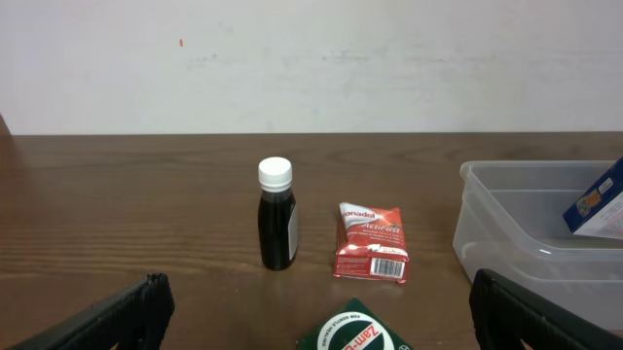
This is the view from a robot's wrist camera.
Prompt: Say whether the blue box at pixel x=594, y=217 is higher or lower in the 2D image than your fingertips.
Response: Higher.

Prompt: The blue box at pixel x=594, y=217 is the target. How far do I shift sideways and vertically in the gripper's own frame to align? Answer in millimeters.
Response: 282 right, then 104 down

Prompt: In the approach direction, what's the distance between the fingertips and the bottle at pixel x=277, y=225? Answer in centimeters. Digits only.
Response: 17.1

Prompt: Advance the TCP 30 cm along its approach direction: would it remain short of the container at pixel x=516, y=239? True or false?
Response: False.

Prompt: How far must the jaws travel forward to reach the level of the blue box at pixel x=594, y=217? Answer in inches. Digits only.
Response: 7.6

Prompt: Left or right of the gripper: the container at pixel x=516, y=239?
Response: right

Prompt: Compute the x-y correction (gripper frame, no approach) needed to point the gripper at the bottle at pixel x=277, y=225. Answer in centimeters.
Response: 3.2 left, then 9.7 down

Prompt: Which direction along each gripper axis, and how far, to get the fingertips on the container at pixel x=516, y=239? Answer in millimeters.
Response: 146 right, then 68 down, then 111 forward

